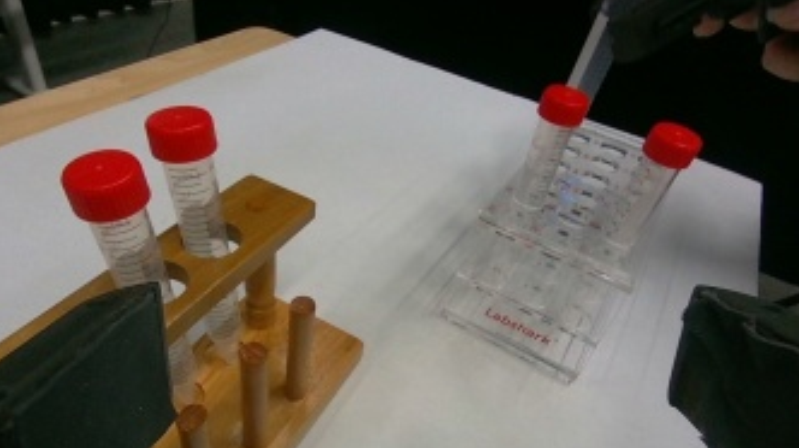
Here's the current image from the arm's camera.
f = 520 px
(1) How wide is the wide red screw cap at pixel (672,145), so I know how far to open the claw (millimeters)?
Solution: About 20 mm.
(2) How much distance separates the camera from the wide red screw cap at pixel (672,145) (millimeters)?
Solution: The camera is 216 mm from the wide red screw cap at pixel (672,145).
